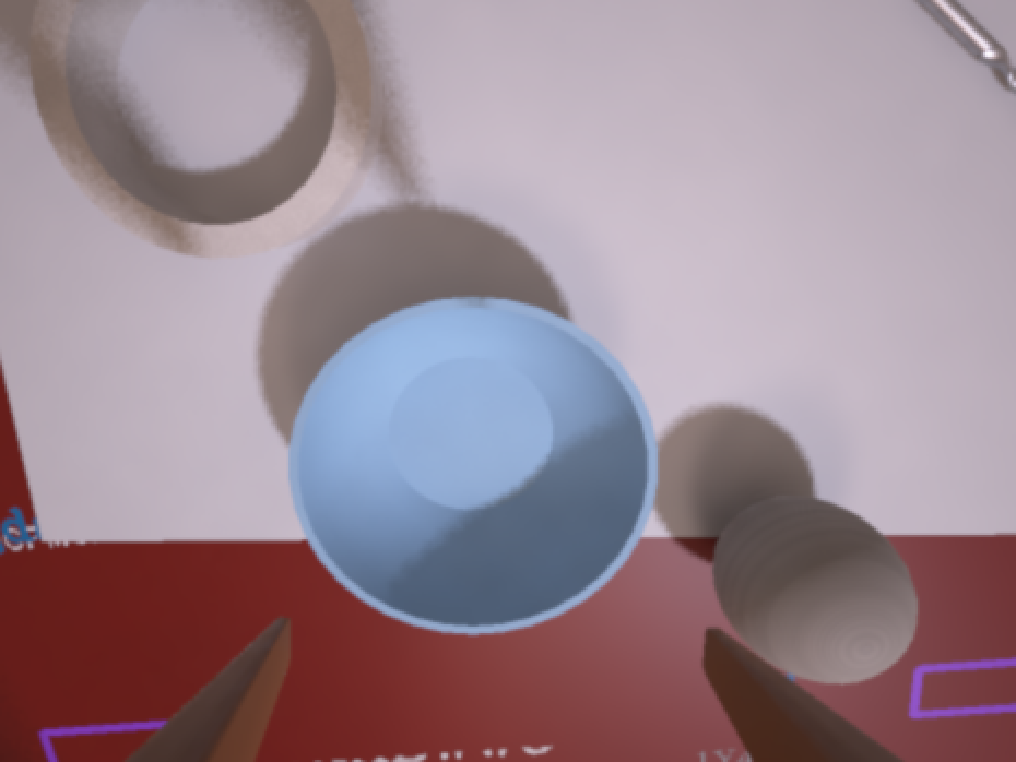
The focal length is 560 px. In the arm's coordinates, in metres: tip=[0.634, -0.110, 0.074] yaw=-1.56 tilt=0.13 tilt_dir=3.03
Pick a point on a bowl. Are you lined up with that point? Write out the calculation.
Bowl: pixel (473, 466)
Where the gripper would land: (478, 418)
Error right in the image: about -0.001 m
Error up in the image: about -0.019 m
Image right, in the arm's axes = (cos(yaw), sin(yaw)) = (cos(-1.56), sin(-1.56)) = (0.011, -1.000)
Image up, in the arm's axes = (-sin(yaw), cos(yaw)) = (1.000, 0.011)
Move = error right * image right + error up * image up = -0.001 * (0.011, -1.000) + (-0.019) * (1.000, 0.011) = (-0.019, 0.001) m
Goal = tip + move = (0.634, -0.110) + (-0.019, 0.001) = (0.615, -0.109) m
Length of the move = sqrt((-0.019)^2 + 0.001^2) = 0.019 m
Lined up (within 0.02 m)? 0.019 < 0.02, so yes
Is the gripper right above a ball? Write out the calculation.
Ball: pixel (813, 590)
Where the gripper would land: (478, 418)
Error right in the image: about 0.098 m
Error up in the image: about -0.032 m
Image right, in the arm's axes = (cos(yaw), sin(yaw)) = (cos(-1.56), sin(-1.56)) = (0.011, -1.000)
Image up, in the arm's axes = (-sin(yaw), cos(yaw)) = (1.000, 0.011)
Move = error right * image right + error up * image up = 0.098 * (0.011, -1.000) + (-0.032) * (1.000, 0.011) = (-0.031, -0.098) m
Goal = tip + move = (0.634, -0.110) + (-0.031, -0.098) = (0.603, -0.208) m
Length of the move = sqrt((-0.031)^2 + (-0.098)^2) = 0.103 m
Lined up (within 0.02 m)? 0.103 >= 0.02, so no
